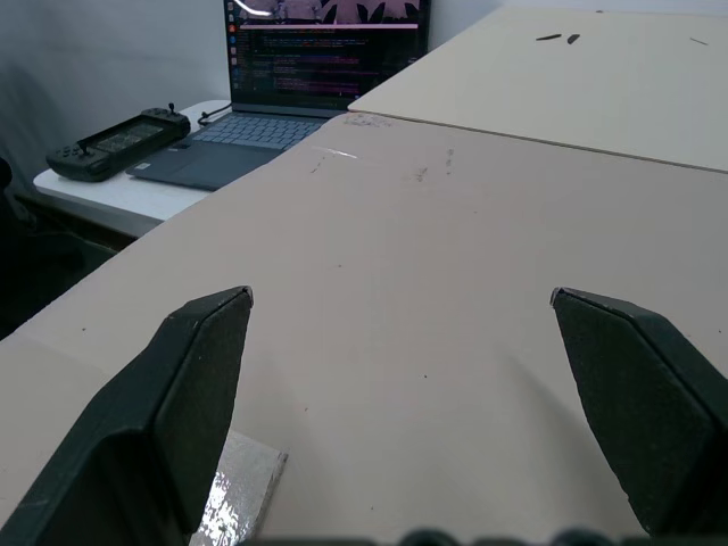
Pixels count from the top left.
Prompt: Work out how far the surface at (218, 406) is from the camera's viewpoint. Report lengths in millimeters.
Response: Approx. 80 millimeters.

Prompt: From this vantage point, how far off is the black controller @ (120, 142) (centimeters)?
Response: Approx. 66.9 centimeters.

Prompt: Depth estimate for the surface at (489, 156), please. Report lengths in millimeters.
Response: Approx. 253 millimeters.

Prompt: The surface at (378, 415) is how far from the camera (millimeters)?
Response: Approx. 125 millimeters.

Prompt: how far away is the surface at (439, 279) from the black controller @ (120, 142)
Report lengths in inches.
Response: Approx. 26.4 inches.

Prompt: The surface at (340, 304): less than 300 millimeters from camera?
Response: Yep.

